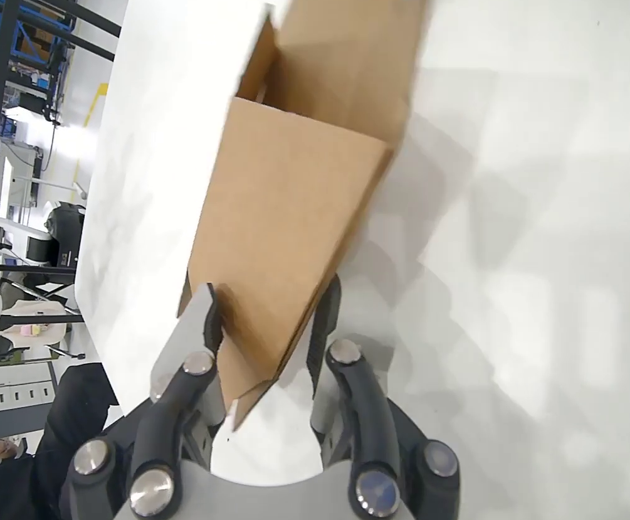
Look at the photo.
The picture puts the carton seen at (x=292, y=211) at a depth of 0.110 m.
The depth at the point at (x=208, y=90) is 0.256 m.
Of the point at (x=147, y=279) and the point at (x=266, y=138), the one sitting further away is the point at (x=147, y=279).
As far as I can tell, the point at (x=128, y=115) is 0.371 m from the camera.
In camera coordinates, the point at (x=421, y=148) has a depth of 0.141 m.
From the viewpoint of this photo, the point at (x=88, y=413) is 0.719 m away.
